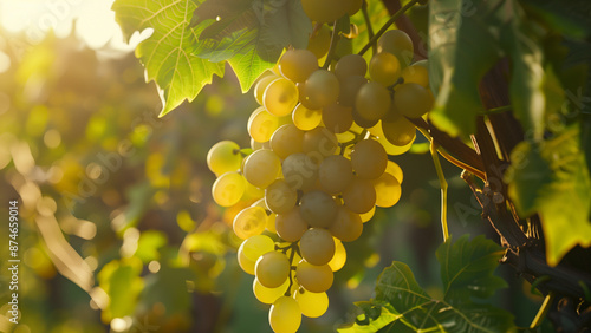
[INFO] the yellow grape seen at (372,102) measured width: 0.7 inches.
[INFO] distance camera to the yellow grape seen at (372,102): 11.7 inches.
